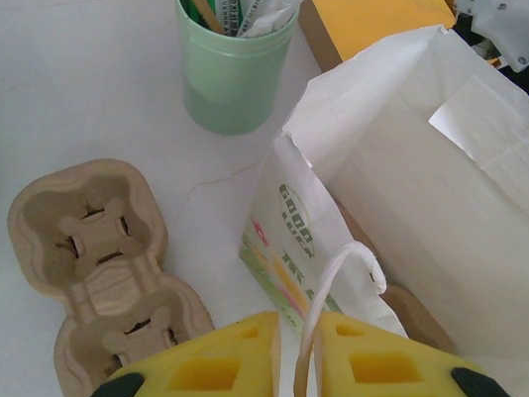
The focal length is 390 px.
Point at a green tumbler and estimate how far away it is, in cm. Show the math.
Position in the image: (232, 73)
Edge pixels: (182, 54), (279, 79)
Apparent size = sqrt((279 - 182)^2 + (79 - 54)^2) = 100 px
Real size ≈ 9.5 cm
Depth = focal length * real size / apparent size = 390 * 9.5 / 100 = 37.0 cm
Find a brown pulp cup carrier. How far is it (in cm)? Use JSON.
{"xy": [88, 231], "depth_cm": 34.1}
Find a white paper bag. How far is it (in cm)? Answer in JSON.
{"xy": [482, 212], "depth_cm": 25.6}
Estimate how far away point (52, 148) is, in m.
0.398
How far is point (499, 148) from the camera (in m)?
0.216
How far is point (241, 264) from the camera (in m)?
0.393
